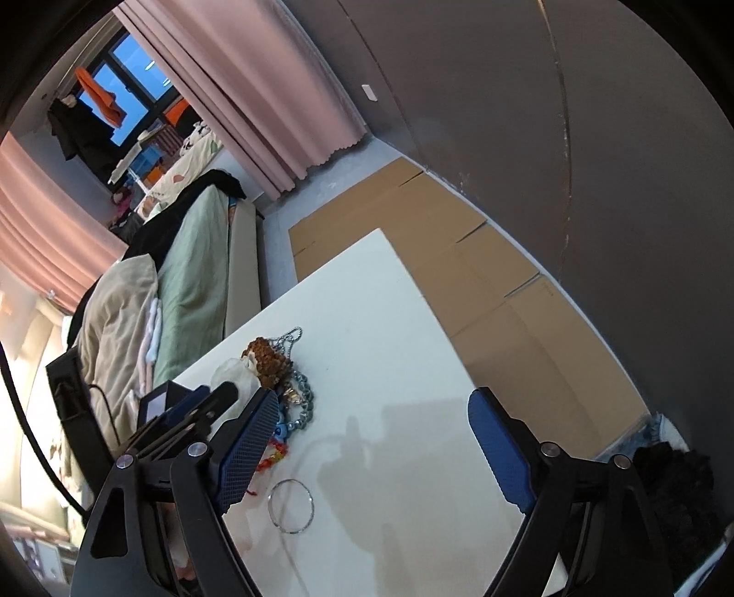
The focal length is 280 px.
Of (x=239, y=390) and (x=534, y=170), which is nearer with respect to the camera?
(x=239, y=390)

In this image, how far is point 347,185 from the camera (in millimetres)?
1296

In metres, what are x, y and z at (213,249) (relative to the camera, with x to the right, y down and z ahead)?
(-0.527, -0.223, 0.820)

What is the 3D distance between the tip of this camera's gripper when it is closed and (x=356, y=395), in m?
0.098

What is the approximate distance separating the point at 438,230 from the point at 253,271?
70.9 cm

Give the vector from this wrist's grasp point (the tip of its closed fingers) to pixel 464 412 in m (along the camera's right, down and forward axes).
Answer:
(0.062, 0.028, 0.046)

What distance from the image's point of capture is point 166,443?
131 mm

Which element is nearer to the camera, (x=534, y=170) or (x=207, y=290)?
(x=534, y=170)

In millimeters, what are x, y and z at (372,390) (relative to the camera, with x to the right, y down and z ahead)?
(1, 58, 217)

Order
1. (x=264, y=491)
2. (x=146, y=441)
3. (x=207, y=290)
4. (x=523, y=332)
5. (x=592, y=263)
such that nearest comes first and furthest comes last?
(x=146, y=441)
(x=264, y=491)
(x=592, y=263)
(x=523, y=332)
(x=207, y=290)

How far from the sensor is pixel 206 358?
1.169ft

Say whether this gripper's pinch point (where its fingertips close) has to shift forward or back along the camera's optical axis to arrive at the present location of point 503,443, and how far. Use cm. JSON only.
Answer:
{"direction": "back", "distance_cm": 5.1}

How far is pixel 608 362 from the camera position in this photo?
1.505ft

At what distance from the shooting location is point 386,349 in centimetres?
22.9

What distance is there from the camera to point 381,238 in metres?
0.292

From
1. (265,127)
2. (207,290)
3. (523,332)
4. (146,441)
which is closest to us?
(146,441)

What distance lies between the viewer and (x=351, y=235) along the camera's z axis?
3.515ft

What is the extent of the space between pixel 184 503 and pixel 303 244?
1235 millimetres

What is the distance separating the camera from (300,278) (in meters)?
1.086

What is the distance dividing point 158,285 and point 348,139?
126.7 cm

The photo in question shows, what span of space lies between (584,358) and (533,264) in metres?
0.287

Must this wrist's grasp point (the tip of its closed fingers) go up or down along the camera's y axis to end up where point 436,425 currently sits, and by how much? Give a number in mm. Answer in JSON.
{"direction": "down", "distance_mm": 38}

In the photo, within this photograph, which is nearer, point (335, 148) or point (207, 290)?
point (207, 290)

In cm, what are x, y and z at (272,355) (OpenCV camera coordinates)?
(-9.2, 3.7, 25.2)

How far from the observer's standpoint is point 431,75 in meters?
0.499

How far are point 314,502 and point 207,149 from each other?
1757mm

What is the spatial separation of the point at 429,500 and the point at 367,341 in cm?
13.9
